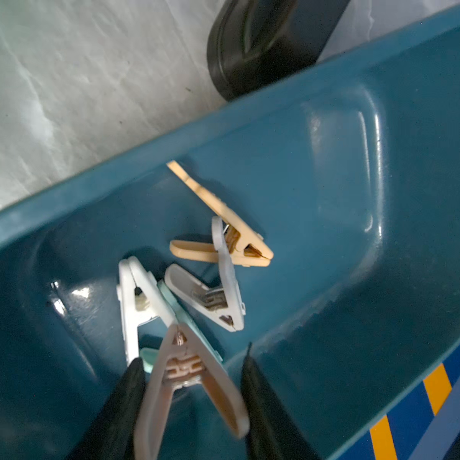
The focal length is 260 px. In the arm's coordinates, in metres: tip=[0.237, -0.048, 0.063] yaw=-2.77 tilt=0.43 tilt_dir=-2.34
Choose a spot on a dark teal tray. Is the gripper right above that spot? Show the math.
Dark teal tray: at (431, 200)
Where the gripper would land: (195, 371)
Gap right in the image ≈ 0.165 m
Gap up in the image ≈ 0.045 m
Image right, in the arm's axes = (cos(yaw), sin(yaw)) = (cos(-2.77), sin(-2.77)) = (-0.932, -0.363)
Image up, in the arm's axes = (-sin(yaw), cos(yaw)) = (0.363, -0.932)
Move = gap right · image right + gap up · image up = 0.165 · (-0.932, -0.363) + 0.045 · (0.363, -0.932) = (-0.137, -0.102) m
Target = tip + move = (0.237, -0.048) + (-0.137, -0.102) = (0.100, -0.150) m
Length of the move = √((-0.137)² + (-0.102)²) = 0.171 m
Lined up (within 0.02 m)? 0.171 ≥ 0.02, so no
